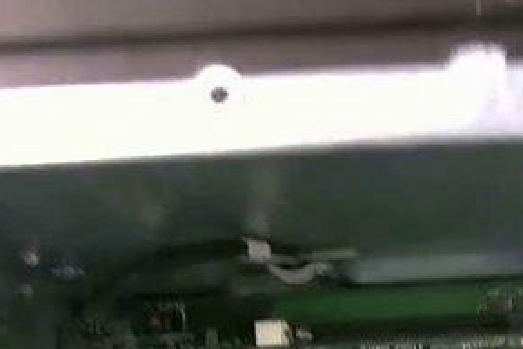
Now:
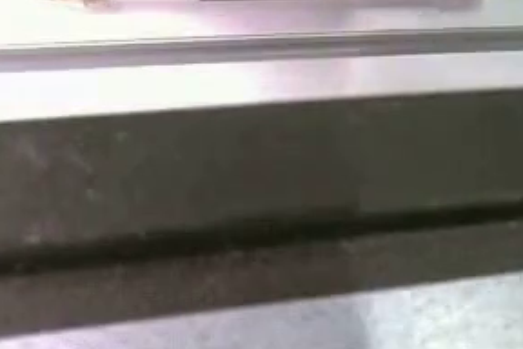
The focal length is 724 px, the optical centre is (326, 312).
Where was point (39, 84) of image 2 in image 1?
out of view
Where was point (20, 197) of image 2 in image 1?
out of view
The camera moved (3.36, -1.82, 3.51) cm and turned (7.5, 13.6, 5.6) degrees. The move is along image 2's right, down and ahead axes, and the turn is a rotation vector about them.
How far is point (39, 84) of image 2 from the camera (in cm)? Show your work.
Same point in image 1: out of view, so can't triangulate
Estimated depth ≈ 22.1 cm
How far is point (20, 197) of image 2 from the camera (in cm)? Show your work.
Same point in image 1: out of view, so can't triangulate
Estimated depth ≈ 3.8 cm
